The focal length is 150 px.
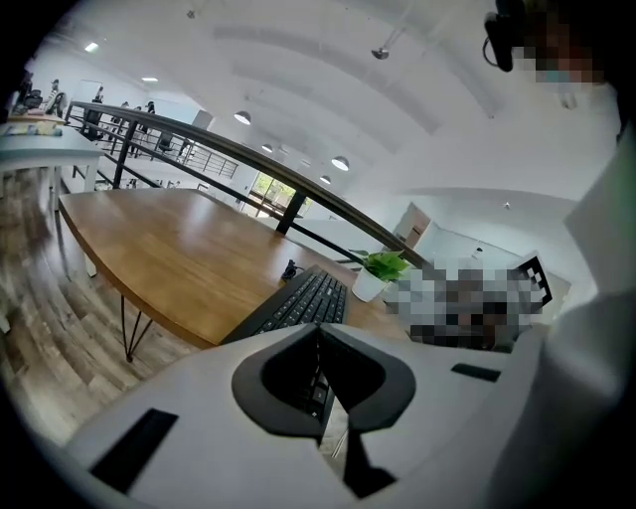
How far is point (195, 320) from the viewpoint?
0.15m

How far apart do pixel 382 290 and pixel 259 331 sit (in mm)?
438

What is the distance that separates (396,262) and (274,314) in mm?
410

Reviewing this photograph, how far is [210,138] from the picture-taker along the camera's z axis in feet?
1.81

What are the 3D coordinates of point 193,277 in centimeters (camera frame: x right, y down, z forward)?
(-20.0, 4.3, 19.8)

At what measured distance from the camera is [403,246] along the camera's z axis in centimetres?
84.3

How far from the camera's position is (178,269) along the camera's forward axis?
0.620ft

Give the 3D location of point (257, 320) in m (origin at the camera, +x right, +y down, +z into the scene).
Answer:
(-0.082, 0.095, 0.186)

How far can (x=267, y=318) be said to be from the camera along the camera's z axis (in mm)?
198

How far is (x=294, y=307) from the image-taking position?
252 millimetres

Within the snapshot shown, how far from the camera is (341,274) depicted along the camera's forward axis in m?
0.64

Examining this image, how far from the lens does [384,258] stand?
46.6cm

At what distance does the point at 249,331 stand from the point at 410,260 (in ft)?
3.27

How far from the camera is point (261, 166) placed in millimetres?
639

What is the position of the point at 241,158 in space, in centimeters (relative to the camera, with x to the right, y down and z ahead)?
(-37.3, -45.5, 61.9)
